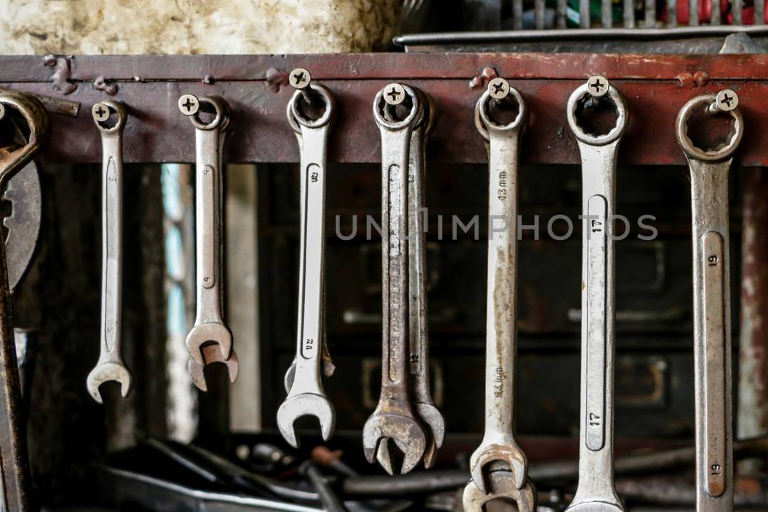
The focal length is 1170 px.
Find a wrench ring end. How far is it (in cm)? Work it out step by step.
Pixel: (687, 139)
Opposite edges: (676, 114), (737, 147)
Span in pixels = sqrt((737 - 676)**2 + (147 - 114)**2) = 69 px
Real span ~ 2.9 cm
Depth = focal length * real span / span in pixels = 1170 * 2.9 / 69 = 49.2 cm
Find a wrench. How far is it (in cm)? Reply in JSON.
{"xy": [713, 314], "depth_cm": 48.6}
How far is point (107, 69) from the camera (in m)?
0.531
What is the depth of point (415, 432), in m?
0.505
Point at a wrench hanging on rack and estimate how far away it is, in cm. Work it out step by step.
Pixel: (396, 288)
Opposite edges: (392, 473), (396, 83)
Span in pixels = sqrt((396 - 392)**2 + (473 - 83)**2) = 390 px
Real span ~ 16.8 cm
Depth = focal length * real span / span in pixels = 1170 * 16.8 / 390 = 50.4 cm
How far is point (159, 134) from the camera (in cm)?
53.4
